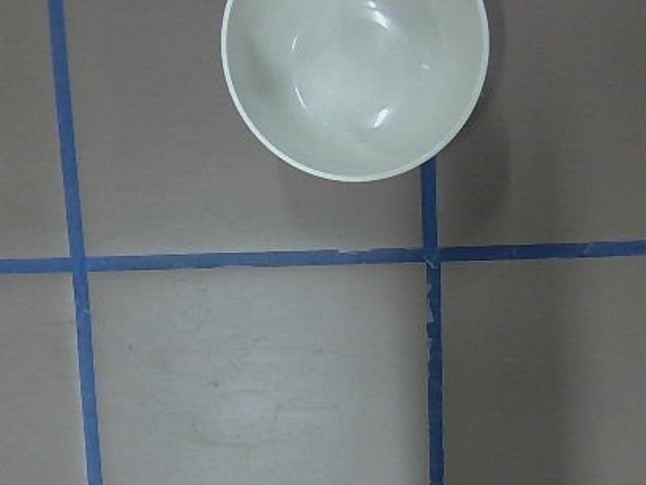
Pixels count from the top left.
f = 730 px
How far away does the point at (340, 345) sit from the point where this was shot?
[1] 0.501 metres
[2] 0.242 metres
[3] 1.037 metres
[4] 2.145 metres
[1]
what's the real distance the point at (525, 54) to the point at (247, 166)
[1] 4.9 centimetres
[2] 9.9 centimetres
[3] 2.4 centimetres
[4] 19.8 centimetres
[4]
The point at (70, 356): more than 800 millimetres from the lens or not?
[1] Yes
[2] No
[2]
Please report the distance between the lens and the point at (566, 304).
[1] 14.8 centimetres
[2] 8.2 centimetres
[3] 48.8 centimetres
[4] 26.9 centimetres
[3]
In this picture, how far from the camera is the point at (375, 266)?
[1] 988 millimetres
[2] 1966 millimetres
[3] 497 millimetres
[3]
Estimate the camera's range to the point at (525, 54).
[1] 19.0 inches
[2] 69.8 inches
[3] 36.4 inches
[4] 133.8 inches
[1]
